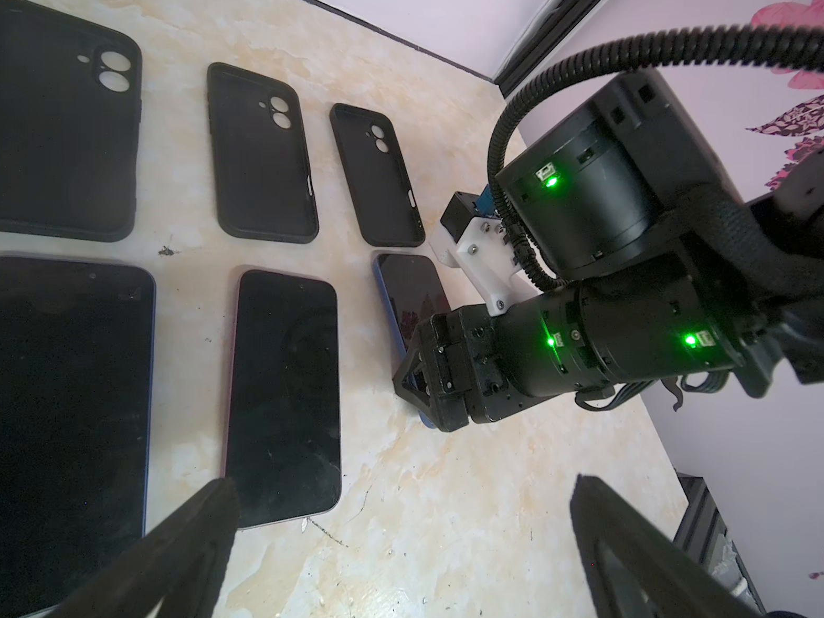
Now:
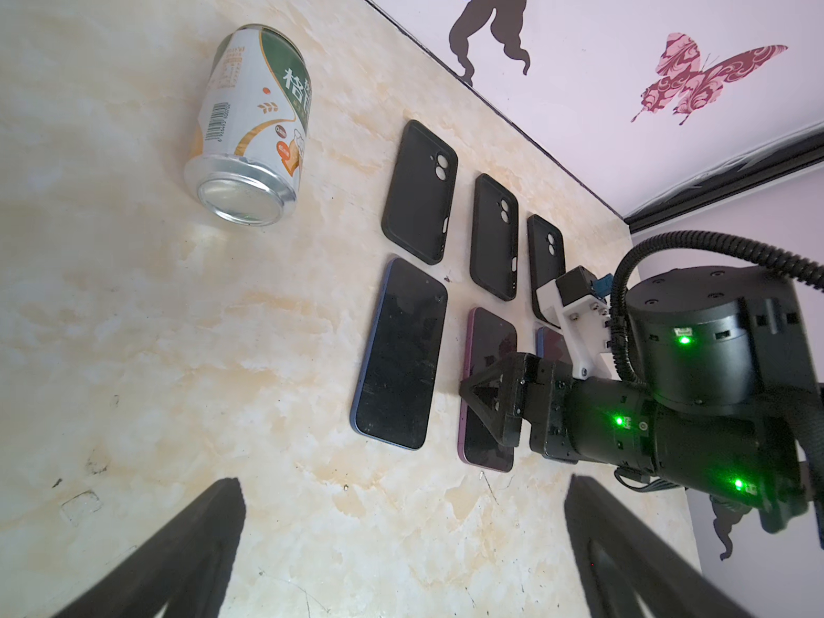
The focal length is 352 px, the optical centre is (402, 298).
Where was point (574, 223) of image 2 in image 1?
[415, 101]
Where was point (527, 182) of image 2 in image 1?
[319, 63]
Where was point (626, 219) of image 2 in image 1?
[495, 79]
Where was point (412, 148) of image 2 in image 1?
[18, 49]
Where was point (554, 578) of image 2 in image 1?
[468, 583]
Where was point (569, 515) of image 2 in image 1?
on the gripper
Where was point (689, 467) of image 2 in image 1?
moved
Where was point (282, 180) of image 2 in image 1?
out of view
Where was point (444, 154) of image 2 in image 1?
[117, 48]
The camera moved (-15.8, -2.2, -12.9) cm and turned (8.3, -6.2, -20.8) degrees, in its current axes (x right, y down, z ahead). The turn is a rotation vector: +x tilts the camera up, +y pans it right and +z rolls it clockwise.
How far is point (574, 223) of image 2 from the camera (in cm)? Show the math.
In image 1: (415, 101)
Lens distortion: small, but non-square pixels can throw off triangulation
Depth by eye ≈ 60.7 cm
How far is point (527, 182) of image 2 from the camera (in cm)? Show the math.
In image 1: (319, 63)
Lens distortion: small, but non-square pixels can throw off triangulation
Depth by eye ≈ 53.6 cm
